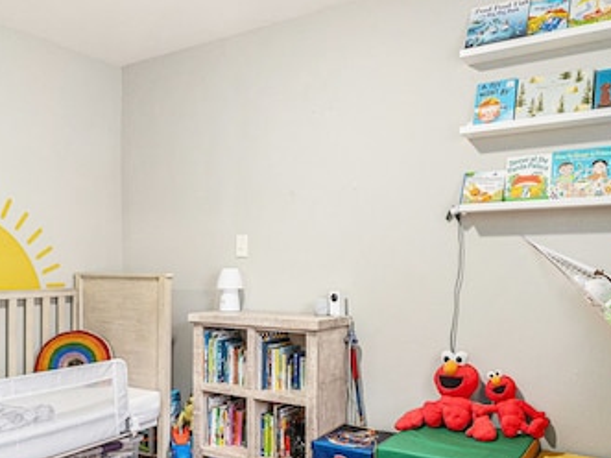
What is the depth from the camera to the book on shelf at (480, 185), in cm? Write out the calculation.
Edges: (461, 187), (505, 187)
True size across the line of sight ~ 18.2 cm
Apparent size = 505 - 461 = 44 px
Focal length ~ 580 px
Distance = focal length * true size / apparent size = 580 * 18.2 / 44 = 239.9 cm
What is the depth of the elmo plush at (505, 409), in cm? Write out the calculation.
Edges: (473, 424), (550, 424)
True size across the line of sight ~ 30.4 cm
Apparent size = 550 - 473 = 77 px
Distance = focal length * true size / apparent size = 580 * 30.4 / 77 = 229.0 cm
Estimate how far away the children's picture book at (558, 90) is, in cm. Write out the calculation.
Edges: (517, 98), (592, 88)
True size across the line of sight ~ 29.7 cm
Apparent size = sqrt((592 - 517)**2 + (98 - 88)**2) = 76 px
Distance = focal length * true size / apparent size = 580 * 29.7 / 76 = 226.7 cm
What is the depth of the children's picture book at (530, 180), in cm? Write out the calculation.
Edges: (527, 154), (527, 200)
True size across the line of sight ~ 18.3 cm
Apparent size = 200 - 154 = 46 px
Distance = focal length * true size / apparent size = 580 * 18.3 / 46 = 230.7 cm
